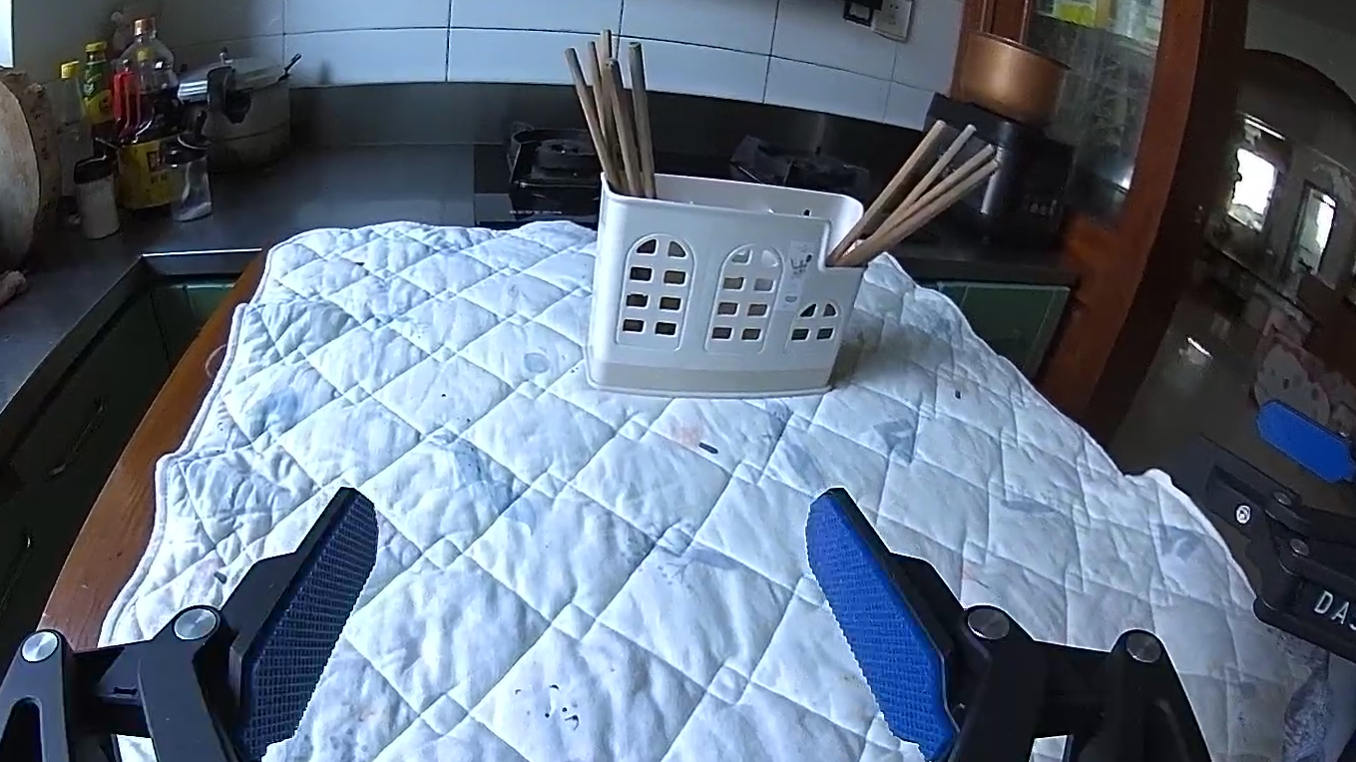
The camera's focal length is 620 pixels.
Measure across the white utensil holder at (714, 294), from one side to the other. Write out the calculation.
Actual size: about 15.6 cm
Edge pixels: (717, 395), (736, 182)
Apparent size = sqrt((736 - 717)^2 + (395 - 182)^2) = 214 px
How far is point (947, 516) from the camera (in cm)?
33.9
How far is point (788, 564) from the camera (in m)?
0.306
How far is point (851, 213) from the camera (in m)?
0.434
